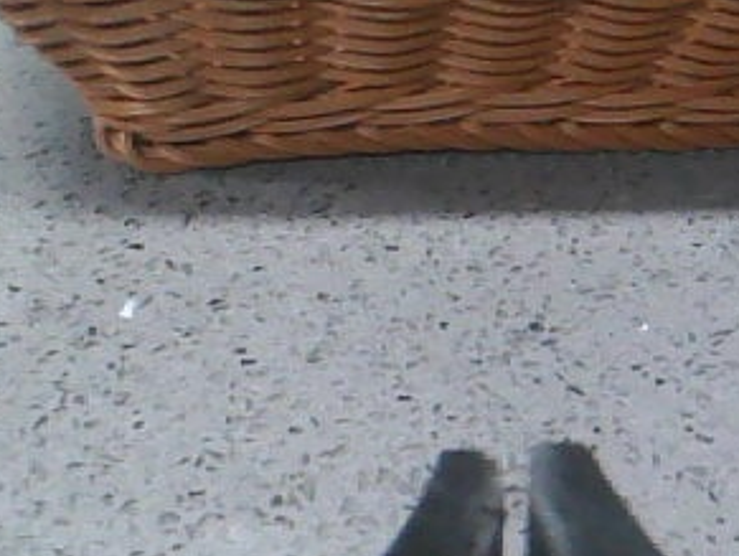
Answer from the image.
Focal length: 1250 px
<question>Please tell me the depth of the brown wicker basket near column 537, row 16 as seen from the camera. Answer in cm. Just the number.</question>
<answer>21.1</answer>
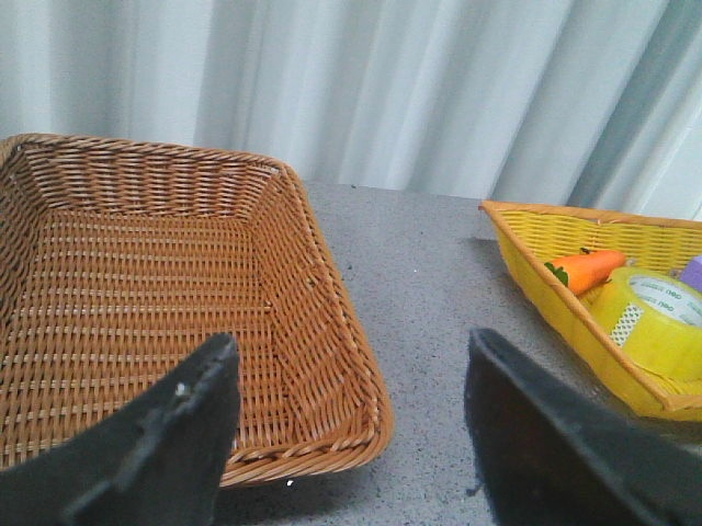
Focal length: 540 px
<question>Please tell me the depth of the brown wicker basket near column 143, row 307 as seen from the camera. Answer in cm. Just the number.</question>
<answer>38.2</answer>
